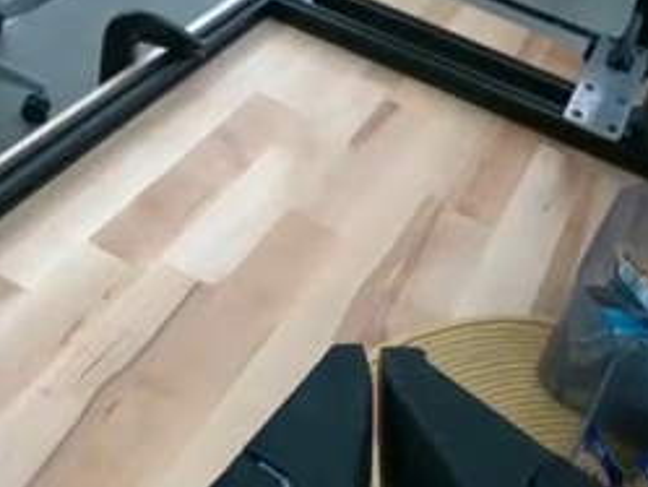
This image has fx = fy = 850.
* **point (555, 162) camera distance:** 70 cm.
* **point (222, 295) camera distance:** 51 cm.
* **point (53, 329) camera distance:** 47 cm.
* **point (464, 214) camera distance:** 62 cm.
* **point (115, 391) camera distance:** 45 cm.
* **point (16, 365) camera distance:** 44 cm.
